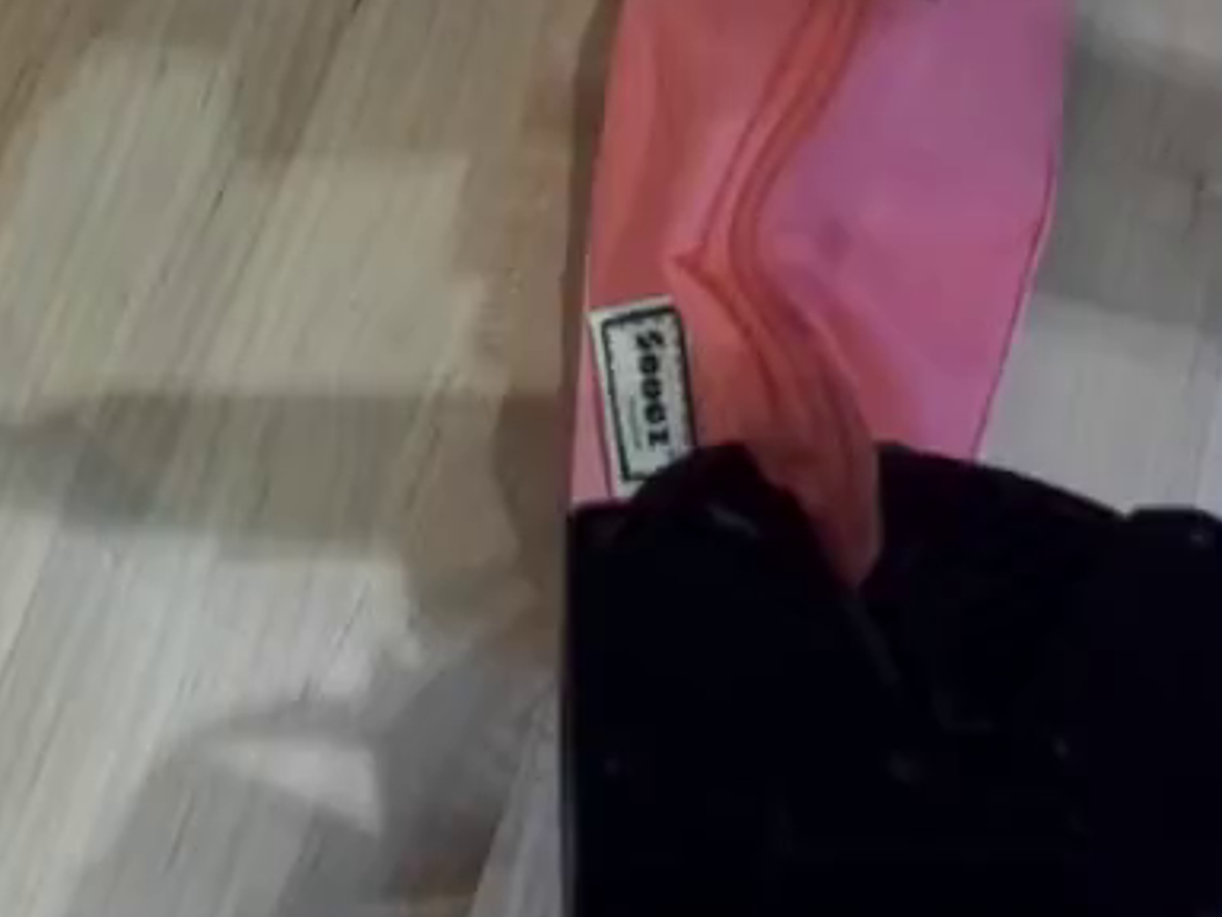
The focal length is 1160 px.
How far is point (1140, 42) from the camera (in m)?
0.30
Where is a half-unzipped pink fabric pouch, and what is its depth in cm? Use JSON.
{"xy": [832, 116], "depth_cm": 20.1}
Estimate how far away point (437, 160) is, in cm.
26.3
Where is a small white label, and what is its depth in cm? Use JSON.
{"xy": [641, 342], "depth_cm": 20.9}
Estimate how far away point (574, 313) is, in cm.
26.3
